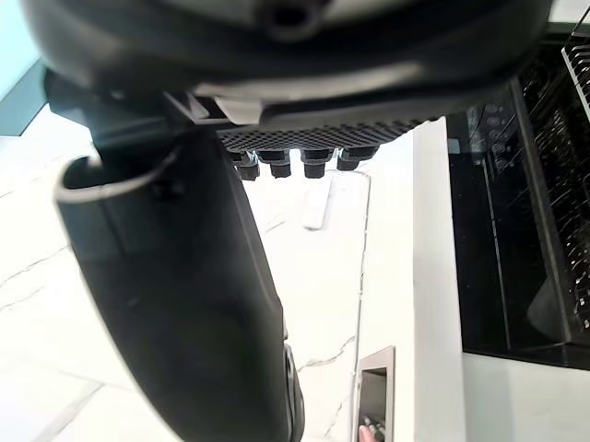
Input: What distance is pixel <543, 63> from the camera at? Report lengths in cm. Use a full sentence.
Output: Along the camera's viewing axis, pixel <543, 63> is 44.5 cm out.
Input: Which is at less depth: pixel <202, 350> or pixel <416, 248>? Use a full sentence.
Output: Comparing pixel <202, 350> and pixel <416, 248>, the smaller distance from the camera belongs to pixel <202, 350>.
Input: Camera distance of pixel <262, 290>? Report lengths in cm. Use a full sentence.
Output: The z-distance from the camera to pixel <262, 290> is 6.6 cm.
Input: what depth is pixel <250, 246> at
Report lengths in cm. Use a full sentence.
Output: The distance from the camera to pixel <250, 246> comes out to 6.3 cm.
